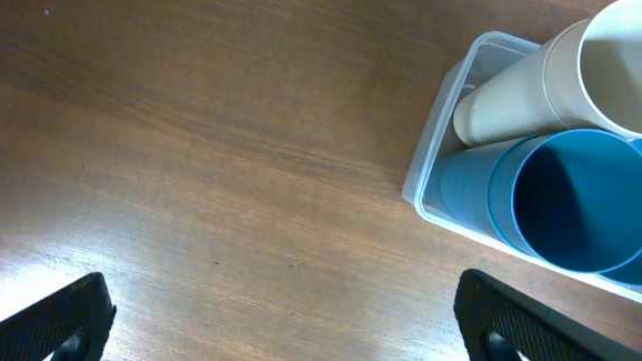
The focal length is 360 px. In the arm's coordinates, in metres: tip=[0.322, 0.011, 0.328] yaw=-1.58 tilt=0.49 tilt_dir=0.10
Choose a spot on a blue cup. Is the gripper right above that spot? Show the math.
Blue cup: at (564, 191)
Where the gripper would land: (301, 199)
Offset right in the picture ≈ 0.213 m
Offset up in the picture ≈ 0.019 m
Picture right, in the arm's axes = (cos(yaw), sin(yaw)) = (cos(-1.58), sin(-1.58)) = (-0.009, -1.000)
Picture up, in the arm's axes = (-sin(yaw), cos(yaw)) = (1.000, -0.009)
Move = offset right × picture right + offset up × picture up = 0.213 × (-0.009, -1.000) + 0.019 × (1.000, -0.009) = (0.017, -0.213) m
New position = tip + move = (0.322, 0.011) + (0.017, -0.213) = (0.339, -0.202) m
Distance to move = √(0.017² + (-0.213)²) = 0.214 m
Lined up (within 0.02 m)? 0.214 ≥ 0.02, so no
